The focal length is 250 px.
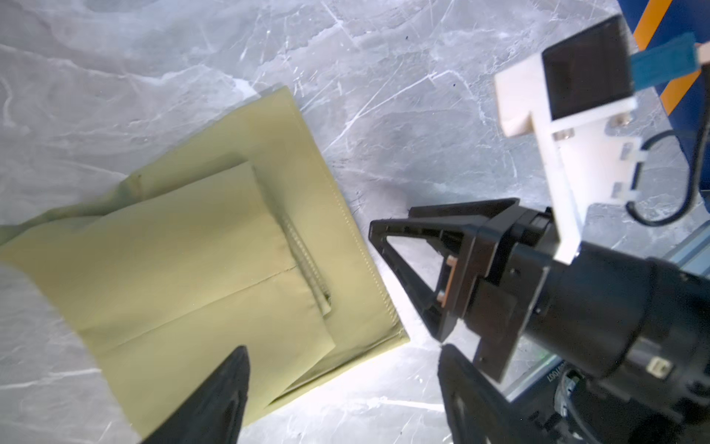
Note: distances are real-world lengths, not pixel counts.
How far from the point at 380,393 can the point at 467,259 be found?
0.614 ft

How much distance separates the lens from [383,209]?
0.234 metres

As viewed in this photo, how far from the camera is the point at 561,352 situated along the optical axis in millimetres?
117

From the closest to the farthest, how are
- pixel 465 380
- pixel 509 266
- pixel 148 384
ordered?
pixel 465 380 < pixel 509 266 < pixel 148 384

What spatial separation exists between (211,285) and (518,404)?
319 millimetres

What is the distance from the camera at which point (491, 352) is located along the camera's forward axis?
0.377ft

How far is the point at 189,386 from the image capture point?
0.649 feet

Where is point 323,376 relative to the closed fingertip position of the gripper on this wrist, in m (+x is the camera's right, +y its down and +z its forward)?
(-0.020, 0.083, 0.130)

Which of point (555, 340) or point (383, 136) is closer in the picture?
point (555, 340)

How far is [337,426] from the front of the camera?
23.5cm

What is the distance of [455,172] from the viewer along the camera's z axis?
0.242 meters

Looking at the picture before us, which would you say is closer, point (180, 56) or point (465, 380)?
point (465, 380)

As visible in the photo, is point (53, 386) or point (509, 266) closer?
point (509, 266)

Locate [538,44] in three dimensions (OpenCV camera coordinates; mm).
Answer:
(194, -163, 250)

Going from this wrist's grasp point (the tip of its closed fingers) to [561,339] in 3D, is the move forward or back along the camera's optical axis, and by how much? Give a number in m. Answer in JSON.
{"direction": "forward", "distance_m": 0.021}

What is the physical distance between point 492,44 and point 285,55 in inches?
7.87

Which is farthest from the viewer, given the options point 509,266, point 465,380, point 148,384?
point 148,384

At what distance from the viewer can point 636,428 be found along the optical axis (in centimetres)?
20.1

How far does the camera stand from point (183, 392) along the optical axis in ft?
0.647

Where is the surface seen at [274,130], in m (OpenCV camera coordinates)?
(-0.062, -0.071, 0.216)

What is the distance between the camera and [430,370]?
0.246 meters

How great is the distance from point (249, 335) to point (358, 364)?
0.326ft

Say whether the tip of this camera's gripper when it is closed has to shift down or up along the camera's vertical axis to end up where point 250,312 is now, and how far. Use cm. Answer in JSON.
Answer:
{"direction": "down", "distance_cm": 2.3}

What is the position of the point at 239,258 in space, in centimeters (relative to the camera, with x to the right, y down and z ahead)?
(-8.5, 3.0, 19.6)

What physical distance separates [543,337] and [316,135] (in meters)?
0.202

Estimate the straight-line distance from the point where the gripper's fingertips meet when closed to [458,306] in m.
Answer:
0.065

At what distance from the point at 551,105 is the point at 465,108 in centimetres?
14.4
